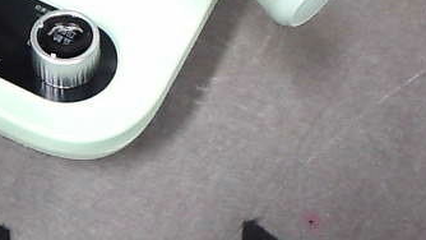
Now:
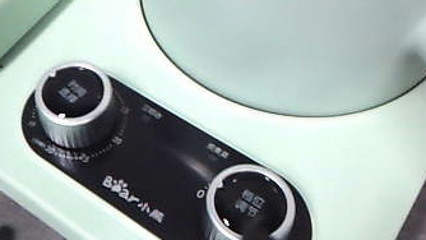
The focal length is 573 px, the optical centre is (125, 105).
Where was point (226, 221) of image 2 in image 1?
[48, 52]
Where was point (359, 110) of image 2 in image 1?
out of view
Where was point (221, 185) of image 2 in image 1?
[42, 26]
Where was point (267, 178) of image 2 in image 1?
[77, 17]
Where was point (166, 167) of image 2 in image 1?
[0, 25]
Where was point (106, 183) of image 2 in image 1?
out of view
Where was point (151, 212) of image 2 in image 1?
out of view
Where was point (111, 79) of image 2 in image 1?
out of view
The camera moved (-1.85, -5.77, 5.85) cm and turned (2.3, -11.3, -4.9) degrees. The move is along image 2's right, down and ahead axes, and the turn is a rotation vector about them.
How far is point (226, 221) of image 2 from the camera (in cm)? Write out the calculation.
Same point in image 1: (48, 52)
Lens distortion: small
With the camera's turn undone = (48, 52) rotated by (-2.3, 11.3, 4.9) degrees = (165, 74)
Shift in y = 74 − 221 = -147 px
Pixels from centre = 74 − 105 = -31 px
Depth = (focal length × move down − pixels from centre × move ahead) / shift = (573 × (-5.77) − (-31) × 5.85) / (-147) = (-3306.21 − (-181.35)) / (-147) = -3124.86 / (-147) = 21.3 cm
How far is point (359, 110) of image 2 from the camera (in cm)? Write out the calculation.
Same point in image 1: out of view, so can't triangulate
Depth by eye ≈ 25.1 cm
